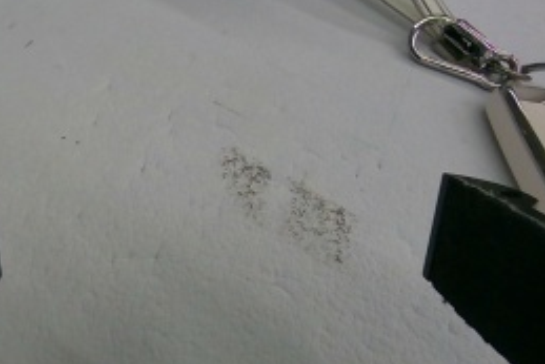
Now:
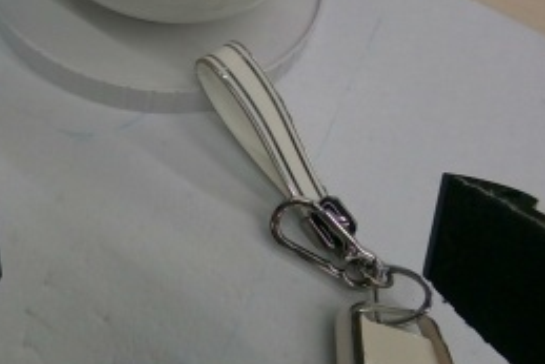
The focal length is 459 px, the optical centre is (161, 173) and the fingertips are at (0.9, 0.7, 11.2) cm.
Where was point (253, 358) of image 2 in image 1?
[417, 136]
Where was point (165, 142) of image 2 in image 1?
out of view
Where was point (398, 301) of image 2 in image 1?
[542, 86]
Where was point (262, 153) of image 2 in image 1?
out of view
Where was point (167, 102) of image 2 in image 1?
out of view
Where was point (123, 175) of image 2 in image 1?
[273, 19]
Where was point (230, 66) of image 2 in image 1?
out of view
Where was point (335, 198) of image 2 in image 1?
[462, 19]
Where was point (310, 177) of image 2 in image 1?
[438, 3]
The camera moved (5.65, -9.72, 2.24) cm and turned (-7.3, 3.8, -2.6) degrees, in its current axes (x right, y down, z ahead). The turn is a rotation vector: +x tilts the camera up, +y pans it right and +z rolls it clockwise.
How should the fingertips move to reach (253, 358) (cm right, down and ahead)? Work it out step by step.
Match in image 1: (417, 136)
Lens distortion: small
With the camera's turn undone = (417, 136) rotated by (7.3, -3.8, 2.6) degrees = (385, 89)
Disparity in y = 89 - 358 = -269 px
Pixels from centre = 89 - 173 = -84 px
Depth = (focal length * move down - pixels from centre * move ahead) / disparity = (459 * (-9.72) - (-84) * 2.24) / (-269) = (-4461.48 - (-188.16)) / (-269) = -4273.32 / (-269) = 15.9 cm
Right of the camera = (x - centre x) * depth / focal length = (253 - 161) * 15.9 / 459 = 3.2 cm
Down from the camera = (y - centre y) * depth / focal length = (358 - 173) * 15.9 / 459 = 6.4 cm
Offset = (right, down, depth) - fingertips = (3.2, 6.4, 15.9) - (0.9, 0.7, 11.2) = (2.3, 5.7, 4.7) cm
Between the fingers? no
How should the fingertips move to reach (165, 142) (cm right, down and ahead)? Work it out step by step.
Match in image 1: out of view, so can't triangulate
Estimated depth: about 19.1 cm
Right of the camera = (x - centre x) * depth / focal length = (165 - 161) * 19.1 / 459 = 0.2 cm
Down from the camera = (y - centre y) * depth / focal length = (142 - 173) * 19.1 / 459 = -1.3 cm
Offset = (right, down, depth) - fingertips = (0.2, -1.3, 19.1) - (0.9, 0.7, 11.2) = (-0.7, -2.0, 7.9) cm
Between the fingers? no
